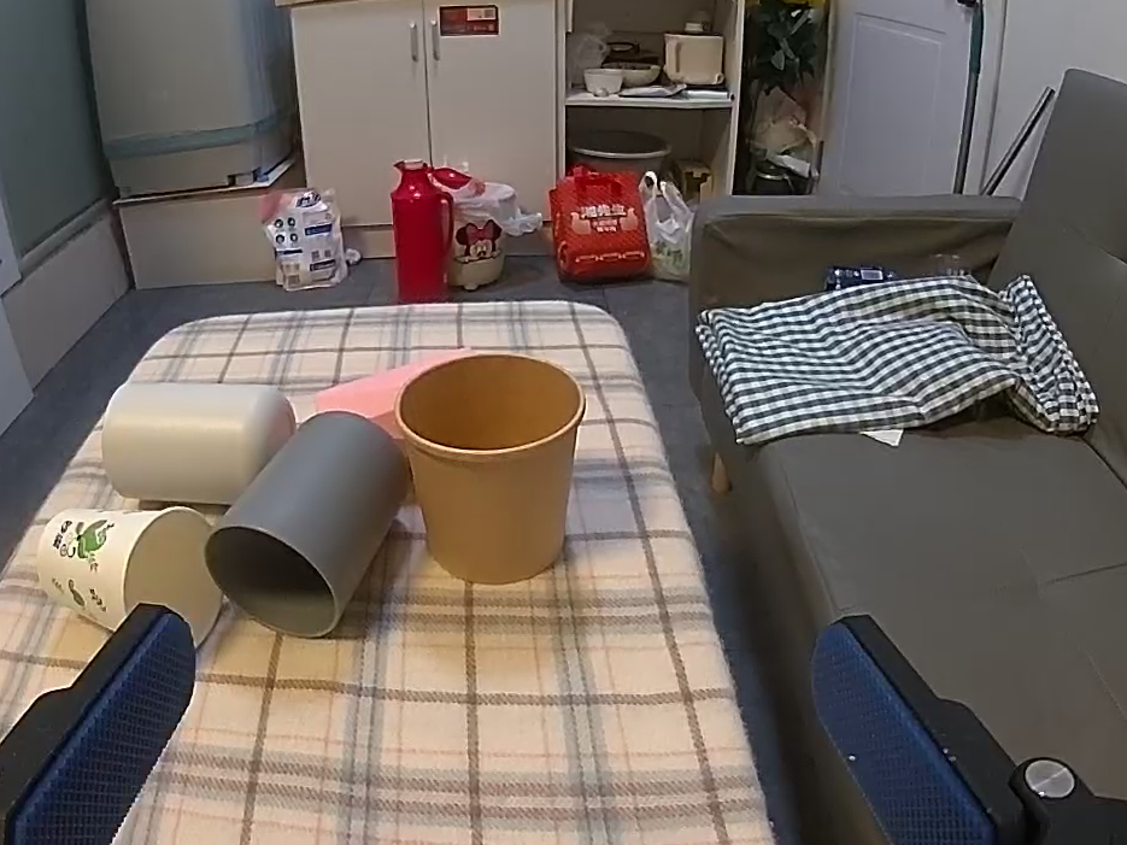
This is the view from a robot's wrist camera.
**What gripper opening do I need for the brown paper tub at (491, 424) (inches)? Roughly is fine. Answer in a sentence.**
The physical width of the brown paper tub at (491, 424) comes out to 3in.

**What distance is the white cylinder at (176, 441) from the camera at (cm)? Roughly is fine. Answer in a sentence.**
Along the camera's viewing axis, the white cylinder at (176, 441) is 38cm out.

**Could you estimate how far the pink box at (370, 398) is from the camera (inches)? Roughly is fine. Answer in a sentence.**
The z-distance from the camera to the pink box at (370, 398) is 17in.

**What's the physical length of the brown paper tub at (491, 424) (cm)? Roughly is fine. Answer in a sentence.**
The maximum extent of the brown paper tub at (491, 424) is roughly 12cm.

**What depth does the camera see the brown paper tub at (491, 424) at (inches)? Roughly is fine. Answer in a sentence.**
Measured from the camera, the brown paper tub at (491, 424) is 16in away.

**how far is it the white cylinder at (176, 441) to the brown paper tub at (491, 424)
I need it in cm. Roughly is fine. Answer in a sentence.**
A string stretched from the white cylinder at (176, 441) to the brown paper tub at (491, 424) would measure 18cm.

